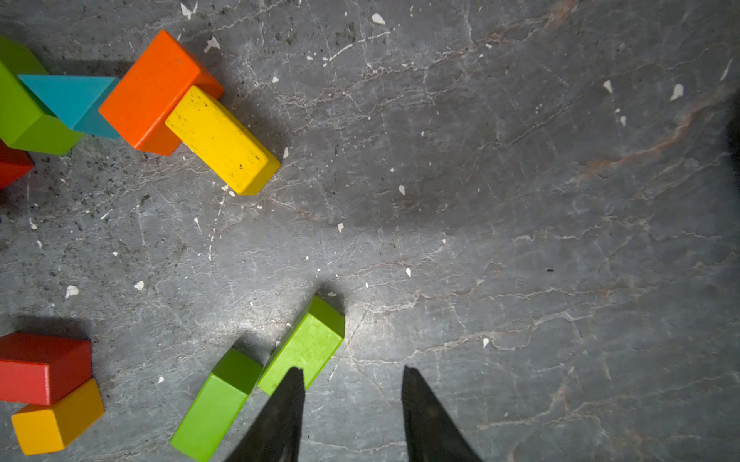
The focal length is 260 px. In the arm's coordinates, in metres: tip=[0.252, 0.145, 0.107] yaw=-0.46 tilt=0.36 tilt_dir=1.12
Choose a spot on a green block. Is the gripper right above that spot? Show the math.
Green block: pixel (314, 337)
Going straight down, the gripper lands at: (360, 289)
Gap right in the image ≈ -0.030 m
Gap up in the image ≈ -0.020 m
Image right, in the arm's axes = (cos(yaw), sin(yaw)) = (cos(-0.46), sin(-0.46)) = (0.896, -0.444)
Image up, in the arm's axes = (-sin(yaw), cos(yaw)) = (0.444, 0.896)
Move = gap right × image right + gap up × image up = -0.030 × (0.896, -0.444) + (-0.020) × (0.444, 0.896) = (-0.036, -0.005) m
New position = tip + move = (0.252, 0.145) + (-0.036, -0.005) = (0.216, 0.140) m
Length of the move = √((-0.036)² + (-0.005)²) = 0.036 m
Lined up (within 0.02 m)? 0.036 ≥ 0.02, so no
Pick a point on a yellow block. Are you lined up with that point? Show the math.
Yellow block: pixel (204, 124)
Going straight down, the gripper lands at: (360, 289)
Gap right in the image ≈ -0.092 m
Gap up in the image ≈ 0.103 m
Image right, in the arm's axes = (cos(yaw), sin(yaw)) = (cos(-0.46), sin(-0.46)) = (0.896, -0.444)
Image up, in the arm's axes = (-sin(yaw), cos(yaw)) = (0.444, 0.896)
Move = gap right × image right + gap up × image up = -0.092 × (0.896, -0.444) + 0.103 × (0.444, 0.896) = (-0.037, 0.133) m
New position = tip + move = (0.252, 0.145) + (-0.037, 0.133) = (0.215, 0.278) m
Length of the move = √((-0.037)² + 0.133²) = 0.138 m
Lined up (within 0.02 m)? 0.138 ≥ 0.02, so no
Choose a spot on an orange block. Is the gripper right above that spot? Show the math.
Orange block: pixel (165, 71)
Going straight down, the gripper lands at: (360, 289)
Gap right in the image ≈ -0.111 m
Gap up in the image ≈ 0.129 m
Image right, in the arm's axes = (cos(yaw), sin(yaw)) = (cos(-0.46), sin(-0.46)) = (0.896, -0.444)
Image up, in the arm's axes = (-sin(yaw), cos(yaw)) = (0.444, 0.896)
Move = gap right × image right + gap up × image up = -0.111 × (0.896, -0.444) + 0.129 × (0.444, 0.896) = (-0.042, 0.165) m
New position = tip + move = (0.252, 0.145) + (-0.042, 0.165) = (0.210, 0.310) m
Length of the move = √((-0.042)² + 0.165²) = 0.170 m
Lined up (within 0.02 m)? 0.170 ≥ 0.02, so no
